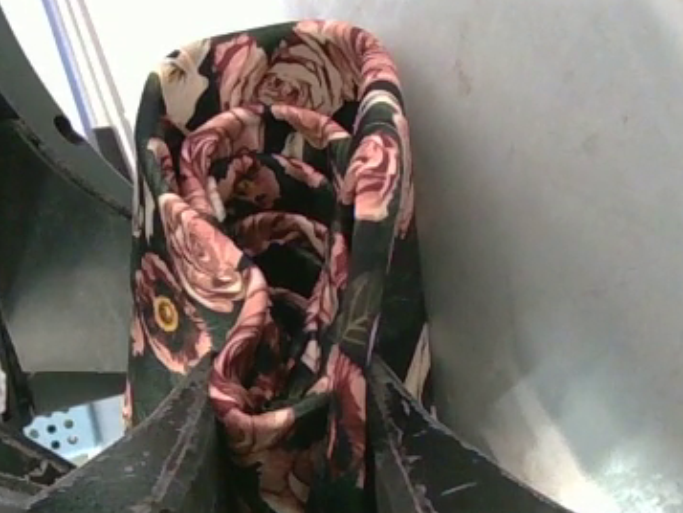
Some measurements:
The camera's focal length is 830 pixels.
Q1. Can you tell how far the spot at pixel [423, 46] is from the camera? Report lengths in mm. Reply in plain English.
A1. That's 149 mm.

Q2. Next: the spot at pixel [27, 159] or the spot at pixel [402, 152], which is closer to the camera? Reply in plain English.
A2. The spot at pixel [402, 152] is nearer the lens.

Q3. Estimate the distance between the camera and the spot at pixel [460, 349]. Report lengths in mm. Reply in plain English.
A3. Estimated at 158 mm.

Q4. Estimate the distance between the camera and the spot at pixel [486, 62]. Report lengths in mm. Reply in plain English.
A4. About 134 mm.

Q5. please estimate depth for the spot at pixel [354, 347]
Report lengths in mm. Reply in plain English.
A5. That's 119 mm.

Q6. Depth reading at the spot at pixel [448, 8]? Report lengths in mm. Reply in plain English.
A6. Looks like 140 mm.

